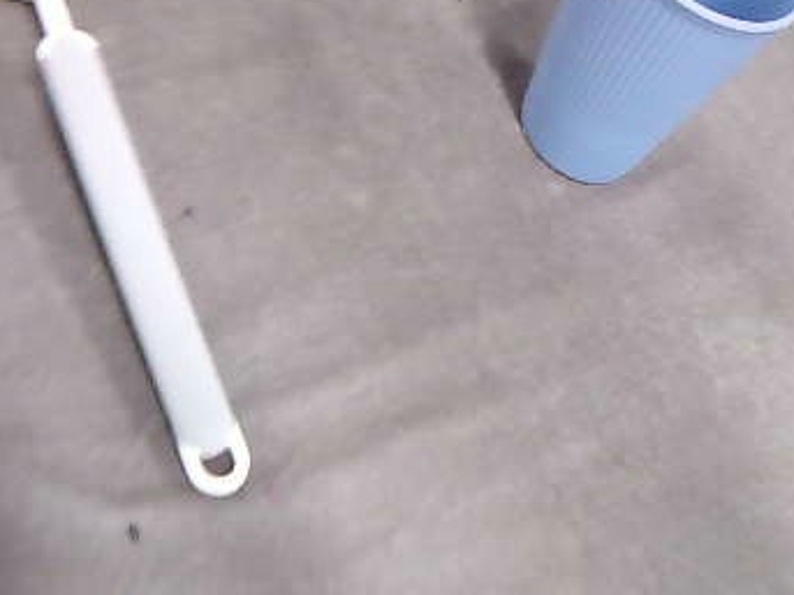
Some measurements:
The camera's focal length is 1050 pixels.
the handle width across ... 0.7 inches
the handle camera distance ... 13.9 inches
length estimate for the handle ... 6.8 inches
